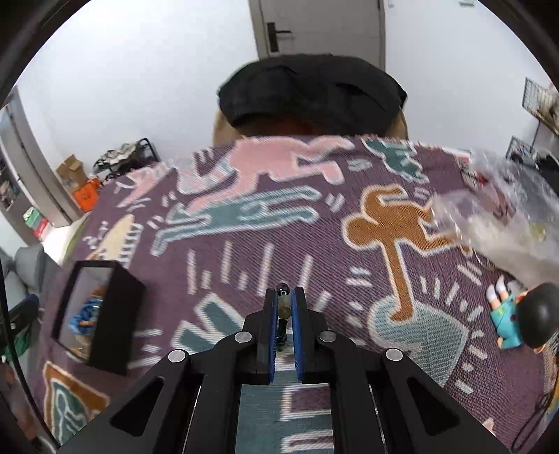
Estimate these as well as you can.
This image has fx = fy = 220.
Depth-wise, how much farther is the spot at pixel (427, 255) than the spot at pixel (401, 343), in mm? Tell me briefly. -> Close to 49 millimetres.
what is distance of the spot at pixel (308, 129) to the camera
Report lengths in mm. Answer in a sentence. -> That's 492 millimetres.
depth of the spot at pixel (412, 288)
Report lengths in mm. Tell me briefly. -> About 184 millimetres.
The spot at pixel (247, 248) — depth, in mm? Tell me briefly. -> Around 240 millimetres.
